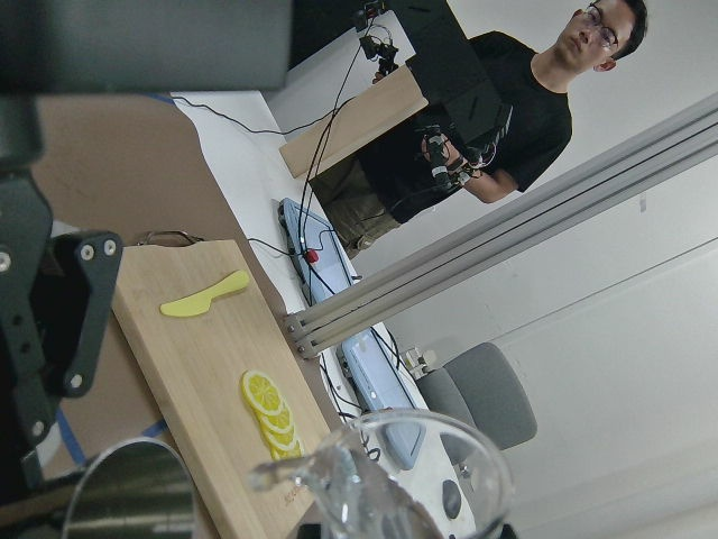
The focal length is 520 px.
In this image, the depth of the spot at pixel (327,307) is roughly 71 centimetres.
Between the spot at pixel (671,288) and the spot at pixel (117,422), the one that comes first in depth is the spot at pixel (117,422).
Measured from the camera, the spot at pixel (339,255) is 130 centimetres away.
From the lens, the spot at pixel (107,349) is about 45 centimetres away.
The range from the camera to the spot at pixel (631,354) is 242 centimetres.
